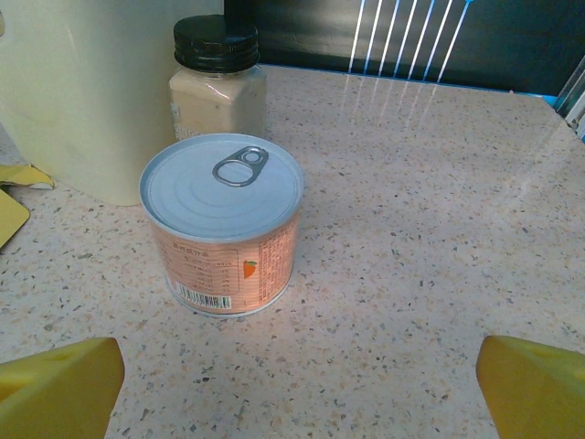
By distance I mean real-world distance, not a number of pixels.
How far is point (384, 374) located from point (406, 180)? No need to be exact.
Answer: 0.16m
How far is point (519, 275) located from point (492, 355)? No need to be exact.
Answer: 0.16m
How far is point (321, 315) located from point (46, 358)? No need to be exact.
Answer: 0.13m
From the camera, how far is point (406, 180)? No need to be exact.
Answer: 0.28m
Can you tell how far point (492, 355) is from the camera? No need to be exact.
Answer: 0.09m
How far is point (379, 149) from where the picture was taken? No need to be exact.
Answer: 0.31m
